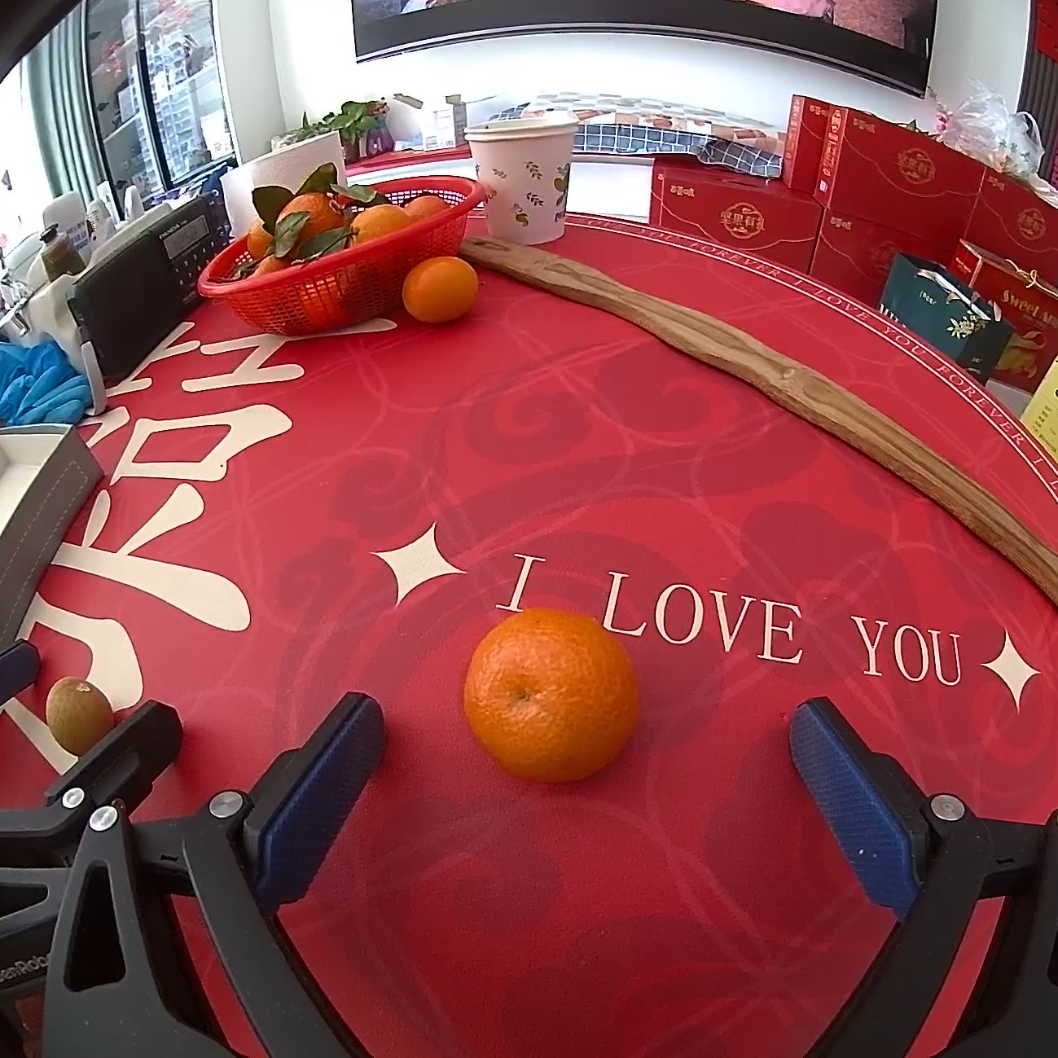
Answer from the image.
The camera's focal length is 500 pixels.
For my lab report, what is the width of the orange at (550, 695)?
Answer:
That'd be about 3.4 centimeters.
If you measured from the camera, would the orange at (550, 695) or the white cup be closer?
Answer:
Looks like the orange.
